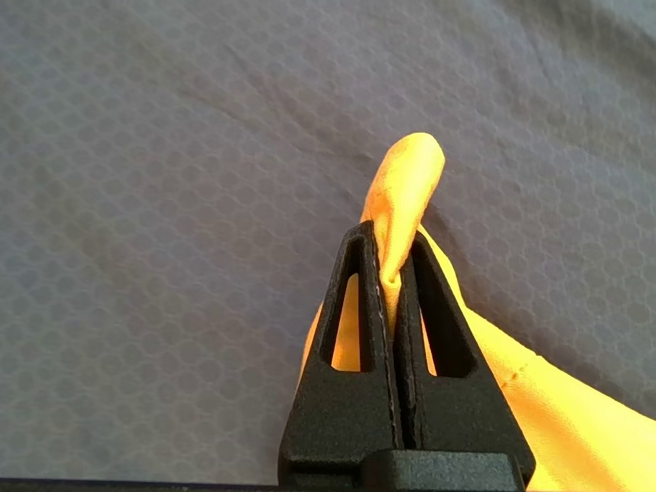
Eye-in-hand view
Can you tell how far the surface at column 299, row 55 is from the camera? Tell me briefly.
The surface at column 299, row 55 sits about 0.170 m away.

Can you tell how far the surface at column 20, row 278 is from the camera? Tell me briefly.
The surface at column 20, row 278 sits about 0.154 m away.

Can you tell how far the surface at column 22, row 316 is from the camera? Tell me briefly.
The surface at column 22, row 316 sits about 0.151 m away.

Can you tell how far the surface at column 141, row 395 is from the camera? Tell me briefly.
The surface at column 141, row 395 sits about 0.142 m away.

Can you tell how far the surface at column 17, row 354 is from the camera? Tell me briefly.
The surface at column 17, row 354 sits about 0.148 m away.

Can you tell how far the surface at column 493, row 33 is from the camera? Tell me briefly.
The surface at column 493, row 33 sits about 0.170 m away.

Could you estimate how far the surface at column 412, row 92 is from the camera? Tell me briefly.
Its depth is about 0.165 m.

